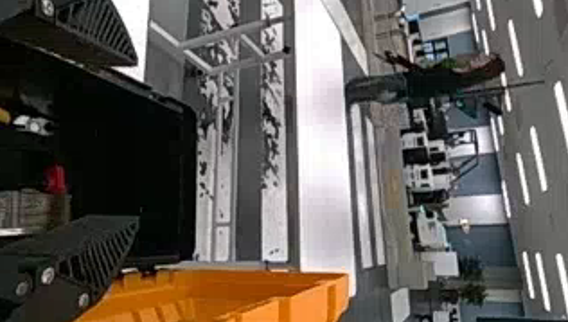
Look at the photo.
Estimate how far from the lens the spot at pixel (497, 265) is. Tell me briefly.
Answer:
I'd estimate 38ft.
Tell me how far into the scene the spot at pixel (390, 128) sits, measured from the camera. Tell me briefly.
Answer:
The camera is 22ft from the spot at pixel (390, 128).
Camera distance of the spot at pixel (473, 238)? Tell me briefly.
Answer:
38ft from the camera.
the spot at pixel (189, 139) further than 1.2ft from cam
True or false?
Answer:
True.
